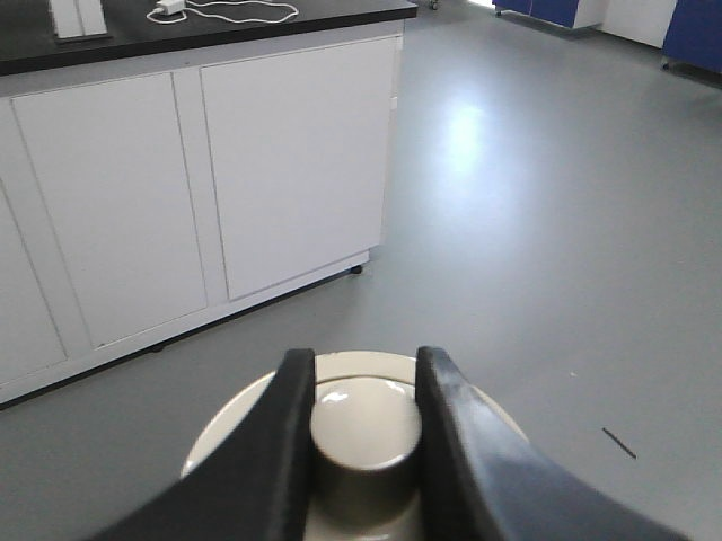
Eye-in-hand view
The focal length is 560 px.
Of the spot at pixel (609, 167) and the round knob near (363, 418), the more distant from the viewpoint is the spot at pixel (609, 167).
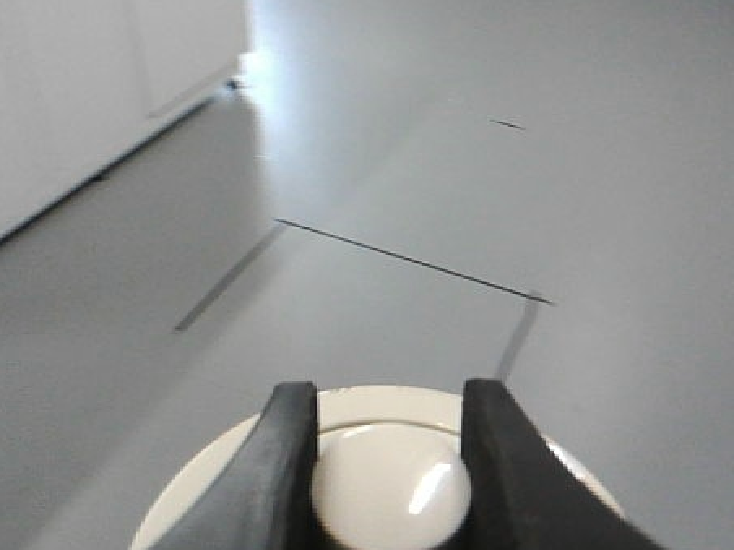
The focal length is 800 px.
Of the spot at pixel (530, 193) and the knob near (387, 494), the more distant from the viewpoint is the spot at pixel (530, 193).
